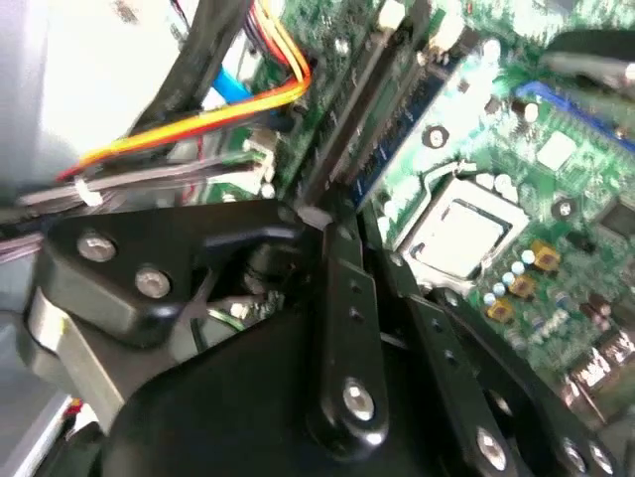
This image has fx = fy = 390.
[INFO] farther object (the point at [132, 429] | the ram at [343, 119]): ram at [343, 119]
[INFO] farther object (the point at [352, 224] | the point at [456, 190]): point at [456, 190]
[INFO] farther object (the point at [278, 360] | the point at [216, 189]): point at [216, 189]
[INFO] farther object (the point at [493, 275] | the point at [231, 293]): point at [493, 275]
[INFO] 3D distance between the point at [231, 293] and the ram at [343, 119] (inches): 3.2
